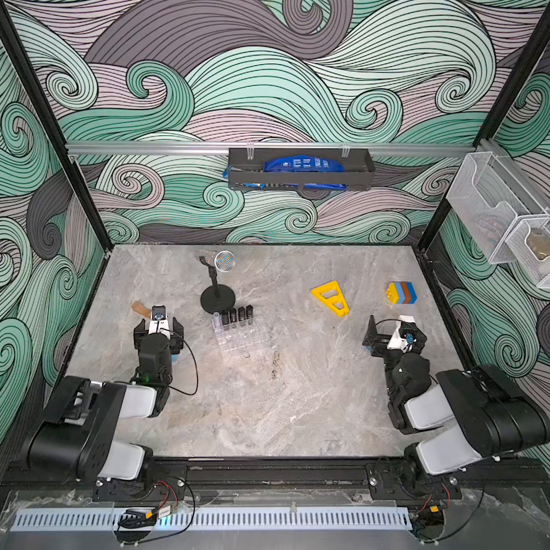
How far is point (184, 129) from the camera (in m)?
0.95
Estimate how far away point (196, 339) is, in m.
0.99
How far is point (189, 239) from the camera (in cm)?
124.4
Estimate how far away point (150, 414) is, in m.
0.65
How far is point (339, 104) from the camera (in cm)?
89.5
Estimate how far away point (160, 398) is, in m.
0.69
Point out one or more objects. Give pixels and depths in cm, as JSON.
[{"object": "clear acrylic lipstick organizer", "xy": [233, 338], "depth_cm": 95.6}, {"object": "blue item in tray", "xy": [301, 162], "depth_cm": 94.5}, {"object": "yellow triangle toy", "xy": [332, 301], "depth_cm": 105.7}, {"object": "multicolour block stack", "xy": [397, 293], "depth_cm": 107.1}]
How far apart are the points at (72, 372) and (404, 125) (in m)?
1.16
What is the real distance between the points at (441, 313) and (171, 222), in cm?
97.7
